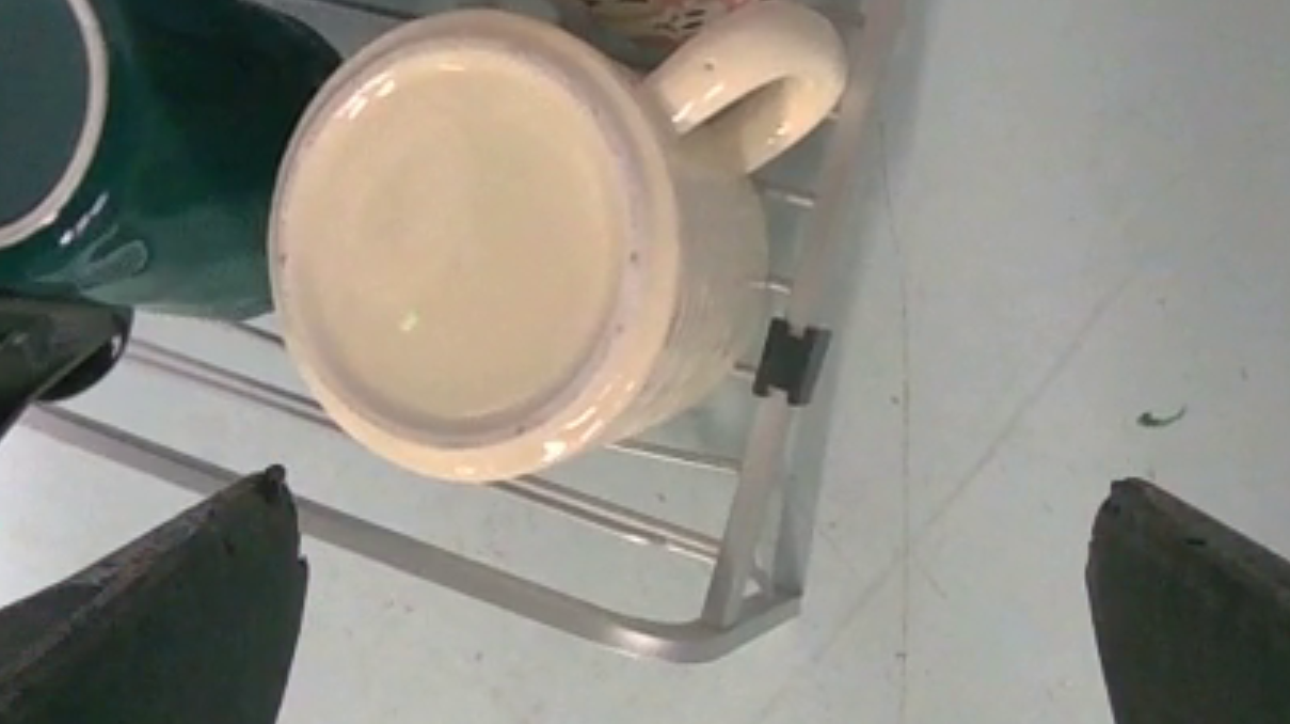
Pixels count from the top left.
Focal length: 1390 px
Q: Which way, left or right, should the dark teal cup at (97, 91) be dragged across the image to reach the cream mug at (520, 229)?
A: right
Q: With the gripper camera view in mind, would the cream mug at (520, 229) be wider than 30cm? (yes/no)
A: no
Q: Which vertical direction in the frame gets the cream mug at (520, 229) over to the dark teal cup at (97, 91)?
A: up
